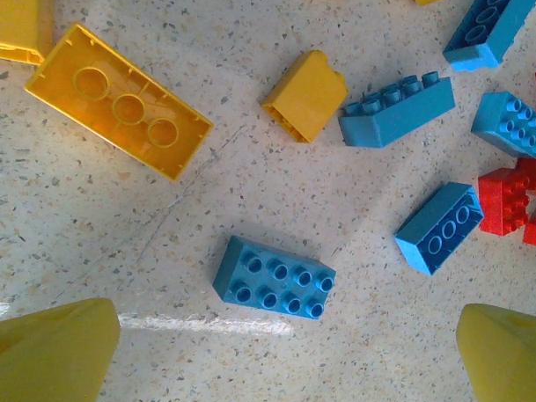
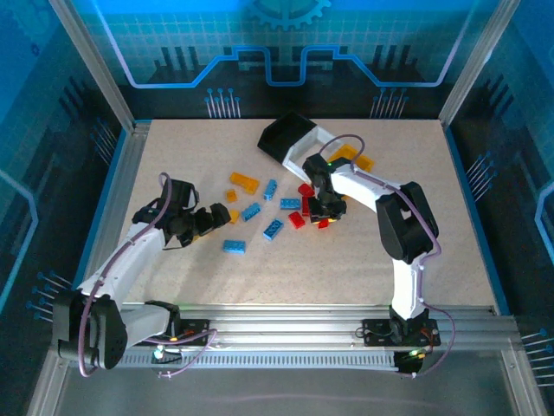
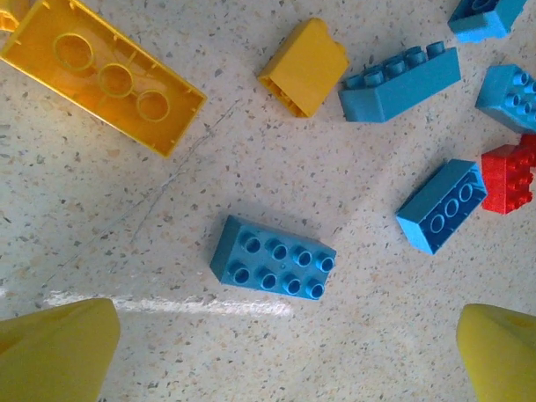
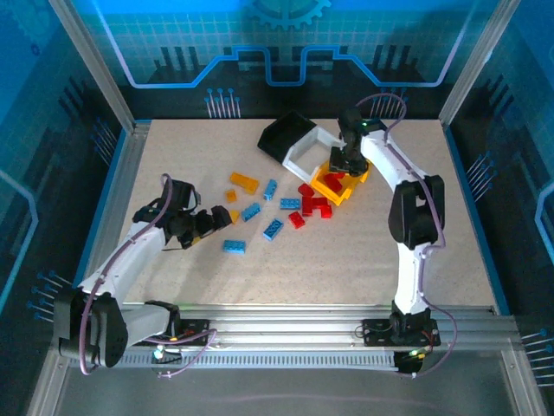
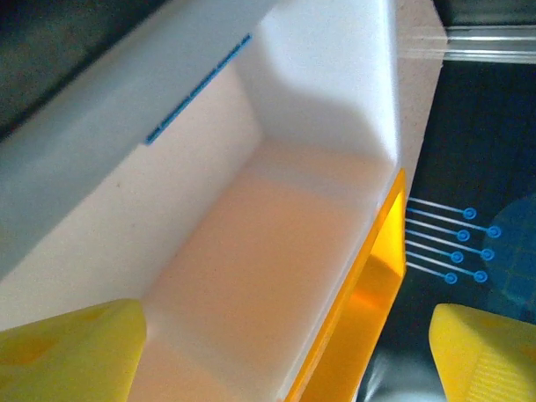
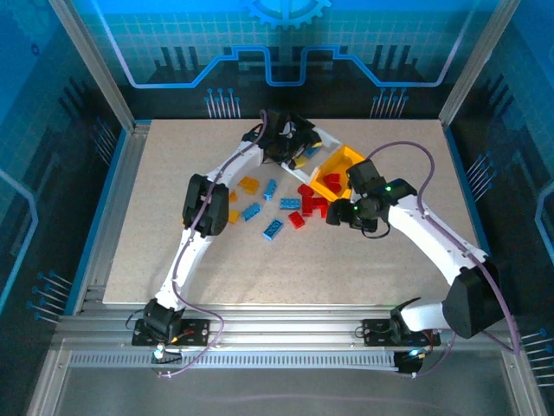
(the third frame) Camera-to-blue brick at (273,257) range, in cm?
17.3 centimetres or so.

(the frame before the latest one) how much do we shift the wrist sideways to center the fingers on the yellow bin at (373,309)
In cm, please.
6.2 centimetres right, approximately.

